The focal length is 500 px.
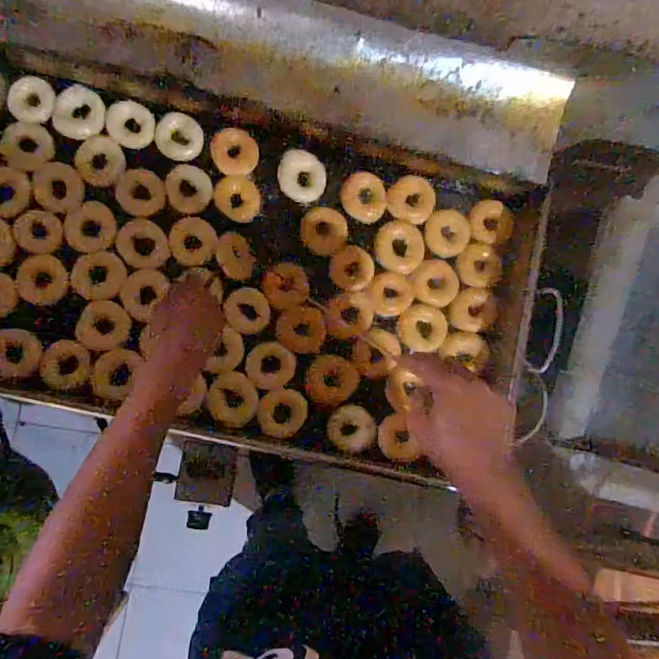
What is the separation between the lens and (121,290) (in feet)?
2.446

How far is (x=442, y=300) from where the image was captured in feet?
2.649

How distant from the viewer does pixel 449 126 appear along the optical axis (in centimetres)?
76.0

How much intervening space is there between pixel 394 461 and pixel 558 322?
0.313 metres

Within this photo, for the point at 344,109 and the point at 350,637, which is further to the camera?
the point at 344,109

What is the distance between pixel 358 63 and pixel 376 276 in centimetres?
30.6

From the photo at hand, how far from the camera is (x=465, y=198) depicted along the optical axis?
0.803 metres

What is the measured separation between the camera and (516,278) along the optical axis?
2.665 ft

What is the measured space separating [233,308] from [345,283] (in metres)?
0.179

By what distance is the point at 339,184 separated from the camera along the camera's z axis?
0.793 m

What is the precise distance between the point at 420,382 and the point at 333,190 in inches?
12.96

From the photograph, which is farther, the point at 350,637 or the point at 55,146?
the point at 55,146

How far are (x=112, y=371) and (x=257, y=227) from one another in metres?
0.307

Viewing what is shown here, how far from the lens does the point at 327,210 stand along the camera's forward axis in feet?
2.604

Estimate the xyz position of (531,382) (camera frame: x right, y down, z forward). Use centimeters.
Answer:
(31.0, 8.4, 78.1)

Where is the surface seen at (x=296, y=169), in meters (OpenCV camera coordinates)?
(-0.052, -0.247, 0.779)

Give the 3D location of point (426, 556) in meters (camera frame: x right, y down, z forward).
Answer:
(0.135, 0.320, 0.709)

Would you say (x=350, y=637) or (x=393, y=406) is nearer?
(x=350, y=637)

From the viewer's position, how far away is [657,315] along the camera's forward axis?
0.789 m

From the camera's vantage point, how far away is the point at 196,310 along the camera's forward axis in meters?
0.753

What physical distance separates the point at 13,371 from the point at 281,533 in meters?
0.449
